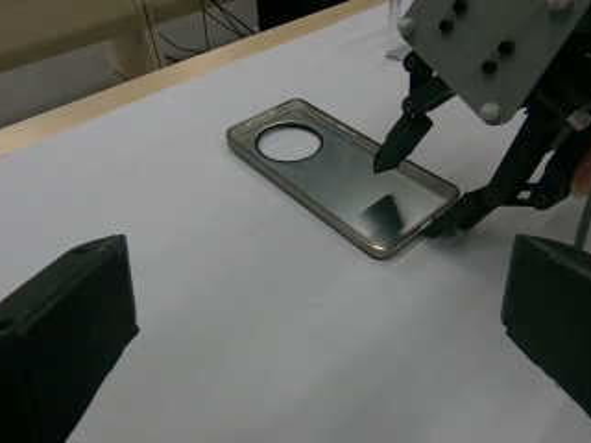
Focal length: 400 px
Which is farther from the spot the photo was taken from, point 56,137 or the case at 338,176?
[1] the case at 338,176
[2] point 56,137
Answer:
[2] point 56,137
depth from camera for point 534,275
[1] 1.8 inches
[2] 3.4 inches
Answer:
[2] 3.4 inches
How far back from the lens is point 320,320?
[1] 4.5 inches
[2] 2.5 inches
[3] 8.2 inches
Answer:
[3] 8.2 inches
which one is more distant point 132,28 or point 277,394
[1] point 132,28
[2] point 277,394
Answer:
[1] point 132,28
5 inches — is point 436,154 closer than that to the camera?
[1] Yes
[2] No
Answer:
[2] No
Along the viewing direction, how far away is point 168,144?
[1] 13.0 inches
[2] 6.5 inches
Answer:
[1] 13.0 inches
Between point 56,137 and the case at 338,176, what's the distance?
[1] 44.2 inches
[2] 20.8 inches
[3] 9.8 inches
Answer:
[3] 9.8 inches
